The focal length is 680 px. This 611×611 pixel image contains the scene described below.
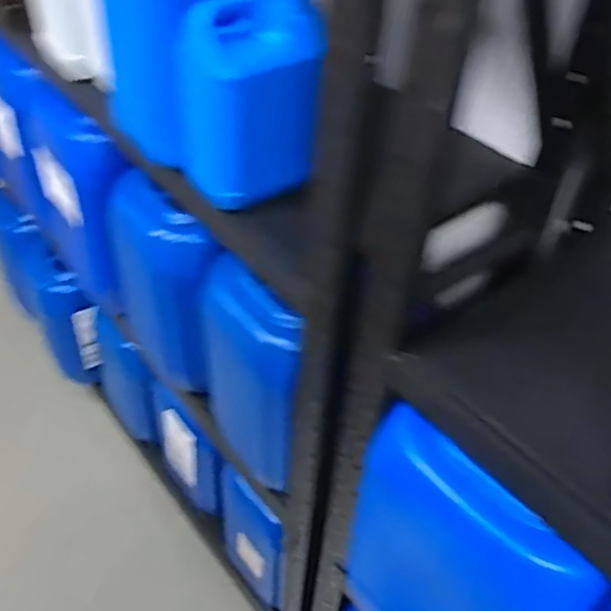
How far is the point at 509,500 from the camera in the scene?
0.650 m

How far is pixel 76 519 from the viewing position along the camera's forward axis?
1878mm

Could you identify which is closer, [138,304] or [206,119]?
[206,119]

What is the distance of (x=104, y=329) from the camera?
1670mm

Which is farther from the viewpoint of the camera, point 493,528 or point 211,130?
point 211,130

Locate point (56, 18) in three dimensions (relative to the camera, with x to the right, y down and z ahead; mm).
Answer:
(-376, -433, 1024)

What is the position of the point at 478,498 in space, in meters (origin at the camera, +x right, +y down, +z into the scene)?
(0.168, 0.188, 0.669)

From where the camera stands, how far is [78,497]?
191.4 cm

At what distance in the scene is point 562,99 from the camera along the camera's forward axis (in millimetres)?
845

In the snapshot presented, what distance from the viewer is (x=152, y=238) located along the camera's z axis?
3.388 ft

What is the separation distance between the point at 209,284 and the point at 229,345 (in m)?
0.091

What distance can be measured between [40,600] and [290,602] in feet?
2.828

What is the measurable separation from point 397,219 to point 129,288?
72.0 centimetres

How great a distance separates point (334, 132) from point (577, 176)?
1.441ft

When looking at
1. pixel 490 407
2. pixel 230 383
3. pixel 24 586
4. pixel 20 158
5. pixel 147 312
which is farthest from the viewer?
pixel 24 586

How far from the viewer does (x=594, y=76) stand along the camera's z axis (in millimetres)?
811

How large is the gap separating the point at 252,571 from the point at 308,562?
30.4cm

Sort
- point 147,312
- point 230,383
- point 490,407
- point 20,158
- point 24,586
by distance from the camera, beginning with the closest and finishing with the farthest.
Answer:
point 490,407 → point 230,383 → point 147,312 → point 20,158 → point 24,586

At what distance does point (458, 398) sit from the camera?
0.660 meters

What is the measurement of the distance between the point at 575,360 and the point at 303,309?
0.982 ft

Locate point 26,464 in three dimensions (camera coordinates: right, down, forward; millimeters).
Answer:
(-821, 466, 1988)

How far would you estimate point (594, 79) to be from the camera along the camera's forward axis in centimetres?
81.3
